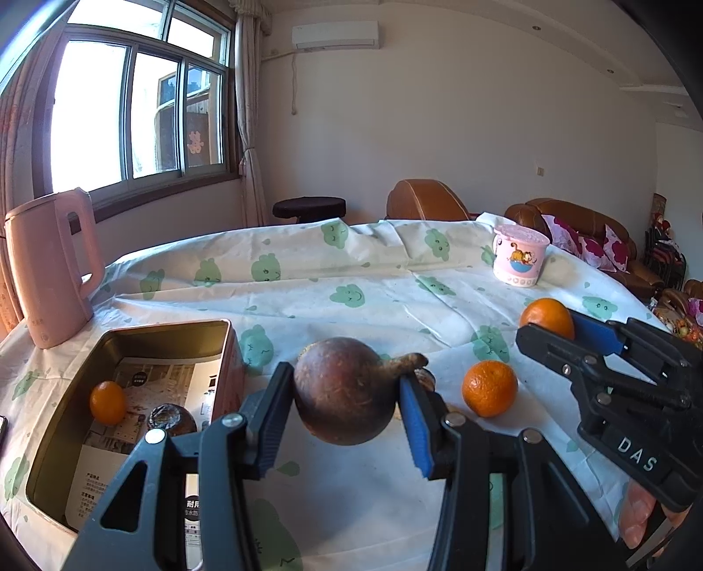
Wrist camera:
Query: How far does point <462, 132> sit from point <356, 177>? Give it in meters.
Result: About 1.112m apart.
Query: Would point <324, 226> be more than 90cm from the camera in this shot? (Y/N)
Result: N.
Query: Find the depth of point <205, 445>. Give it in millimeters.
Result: Depth: 61mm.
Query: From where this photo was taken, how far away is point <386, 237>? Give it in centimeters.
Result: It's about 42.8cm away.
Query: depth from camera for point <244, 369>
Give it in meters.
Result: About 0.223m.
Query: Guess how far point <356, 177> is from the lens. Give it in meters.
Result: Depth: 2.277m.
